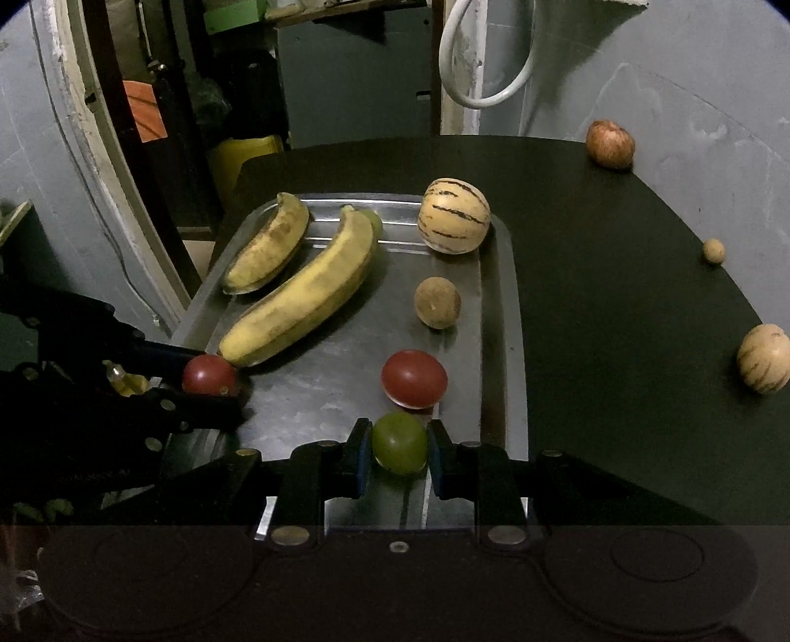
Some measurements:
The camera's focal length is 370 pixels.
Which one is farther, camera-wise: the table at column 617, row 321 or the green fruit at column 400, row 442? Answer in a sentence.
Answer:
Of the table at column 617, row 321 and the green fruit at column 400, row 442, the more distant from the viewpoint is the table.
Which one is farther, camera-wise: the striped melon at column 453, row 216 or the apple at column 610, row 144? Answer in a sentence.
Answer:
Of the striped melon at column 453, row 216 and the apple at column 610, row 144, the more distant from the viewpoint is the apple.
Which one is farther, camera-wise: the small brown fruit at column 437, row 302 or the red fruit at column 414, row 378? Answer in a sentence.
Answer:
Of the small brown fruit at column 437, row 302 and the red fruit at column 414, row 378, the more distant from the viewpoint is the small brown fruit.
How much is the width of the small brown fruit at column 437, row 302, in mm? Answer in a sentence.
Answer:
The span of the small brown fruit at column 437, row 302 from edge to edge is 27 mm.
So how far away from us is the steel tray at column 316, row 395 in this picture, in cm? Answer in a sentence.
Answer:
In this image, the depth of the steel tray at column 316, row 395 is roughly 19.7 cm.
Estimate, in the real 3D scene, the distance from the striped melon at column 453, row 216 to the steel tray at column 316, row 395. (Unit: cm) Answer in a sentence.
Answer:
The distance of the striped melon at column 453, row 216 from the steel tray at column 316, row 395 is about 13.7 cm.
